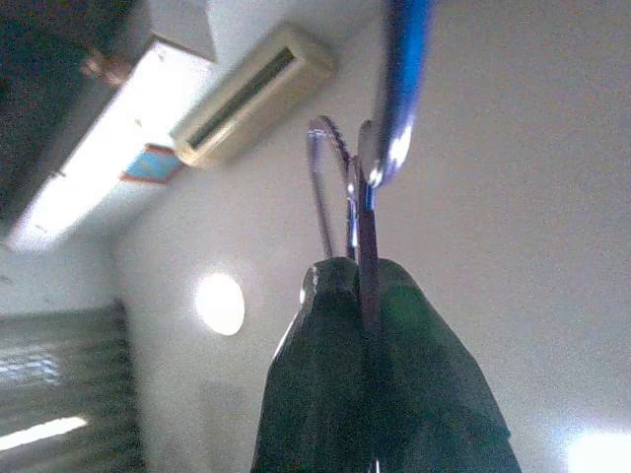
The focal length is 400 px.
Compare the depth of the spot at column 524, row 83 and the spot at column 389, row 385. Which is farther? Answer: spot at column 524, row 83
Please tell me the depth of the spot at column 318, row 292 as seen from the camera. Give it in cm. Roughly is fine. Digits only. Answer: 8
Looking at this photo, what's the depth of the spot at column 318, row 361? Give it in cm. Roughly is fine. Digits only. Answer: 6
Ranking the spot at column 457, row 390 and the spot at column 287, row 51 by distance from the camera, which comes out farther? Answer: spot at column 287, row 51
